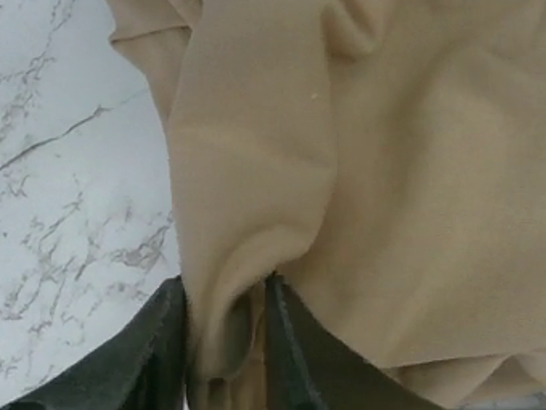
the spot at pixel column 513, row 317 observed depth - 18.3 cm
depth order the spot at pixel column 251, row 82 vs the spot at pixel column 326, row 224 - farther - the spot at pixel column 326, row 224
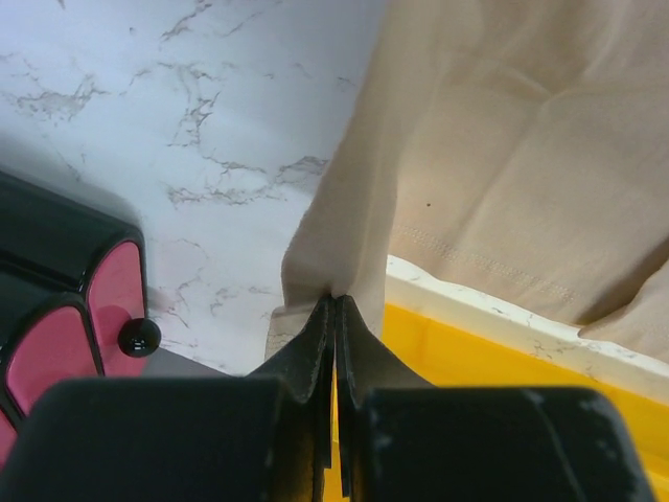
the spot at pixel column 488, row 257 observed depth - 22.7 cm
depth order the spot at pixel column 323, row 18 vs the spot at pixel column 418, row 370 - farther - the spot at pixel column 418, row 370
